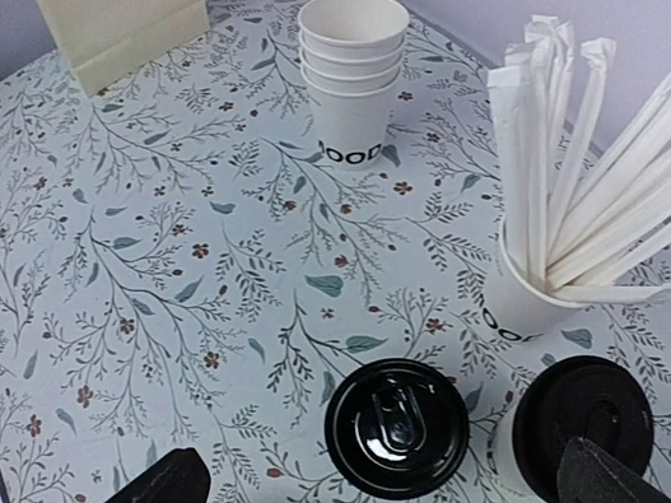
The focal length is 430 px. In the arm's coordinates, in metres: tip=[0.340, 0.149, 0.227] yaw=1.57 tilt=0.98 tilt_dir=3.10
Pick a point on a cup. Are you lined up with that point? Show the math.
Cup: pixel (349, 26)
Where the gripper would land, going straight down: (366, 482)
Offset right in the image ≈ -0.015 m
Offset up in the image ≈ 0.344 m
Image right, in the arm's axes = (cos(yaw), sin(yaw)) = (cos(1.57), sin(1.57)) = (0.001, 1.000)
Image up, in the arm's axes = (-sin(yaw), cos(yaw)) = (-1.000, 0.001)
Move = offset right × image right + offset up × image up = -0.015 × (0.001, 1.000) + 0.344 × (-1.000, 0.001) = (-0.344, -0.015) m
Target = tip + move = (0.340, 0.149) + (-0.344, -0.015) = (-0.004, 0.134) m
Distance to move = √((-0.344)² + (-0.015)²) = 0.344 m
Lined up (within 0.02 m)? 0.344 ≥ 0.02, so no
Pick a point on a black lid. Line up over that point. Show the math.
Black lid: pixel (396, 422)
Where the gripper would land, going straight down: (366, 482)
Offset right in the image ≈ 0.019 m
Offset up in the image ≈ 0.039 m
Image right, in the arm's axes = (cos(yaw), sin(yaw)) = (cos(1.57), sin(1.57)) = (0.001, 1.000)
Image up, in the arm's axes = (-sin(yaw), cos(yaw)) = (-1.000, 0.001)
Move = offset right × image right + offset up × image up = 0.019 × (0.001, 1.000) + 0.039 × (-1.000, 0.001) = (-0.039, 0.019) m
Target = tip + move = (0.340, 0.149) + (-0.039, 0.019) = (0.301, 0.168) m
Distance to move = √((-0.039)² + 0.019²) = 0.043 m
Lined up to begin with (within 0.02 m)? 0.043 ≥ 0.02, so no
